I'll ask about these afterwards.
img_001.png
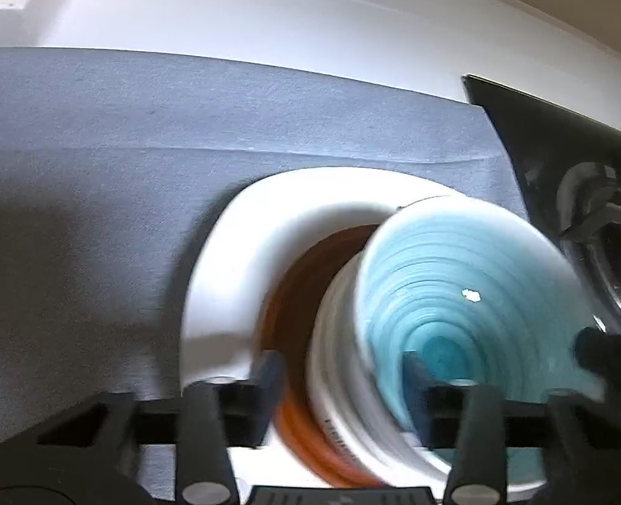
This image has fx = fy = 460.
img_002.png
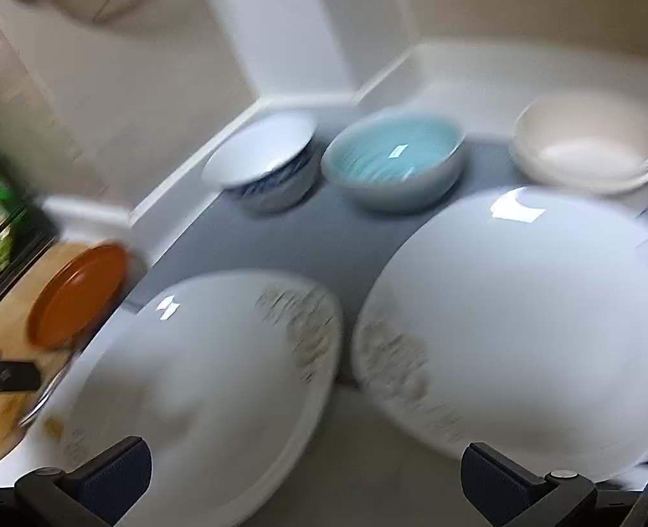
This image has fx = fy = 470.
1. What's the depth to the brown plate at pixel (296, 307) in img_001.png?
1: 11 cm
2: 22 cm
2
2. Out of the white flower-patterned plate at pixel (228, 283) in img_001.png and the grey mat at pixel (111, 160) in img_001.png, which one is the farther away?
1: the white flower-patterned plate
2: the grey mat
2
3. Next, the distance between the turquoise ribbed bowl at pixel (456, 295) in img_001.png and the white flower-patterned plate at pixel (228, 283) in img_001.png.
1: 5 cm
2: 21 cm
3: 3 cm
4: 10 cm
4
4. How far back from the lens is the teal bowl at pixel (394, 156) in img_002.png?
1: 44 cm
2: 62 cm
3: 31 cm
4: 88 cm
1
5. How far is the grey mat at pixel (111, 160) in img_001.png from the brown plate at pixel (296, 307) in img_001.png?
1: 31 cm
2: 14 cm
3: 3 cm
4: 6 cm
2
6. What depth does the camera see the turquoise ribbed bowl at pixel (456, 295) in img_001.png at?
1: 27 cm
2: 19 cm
2
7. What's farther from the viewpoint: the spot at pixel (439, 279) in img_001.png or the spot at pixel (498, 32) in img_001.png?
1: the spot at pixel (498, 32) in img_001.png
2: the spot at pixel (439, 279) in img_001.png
1
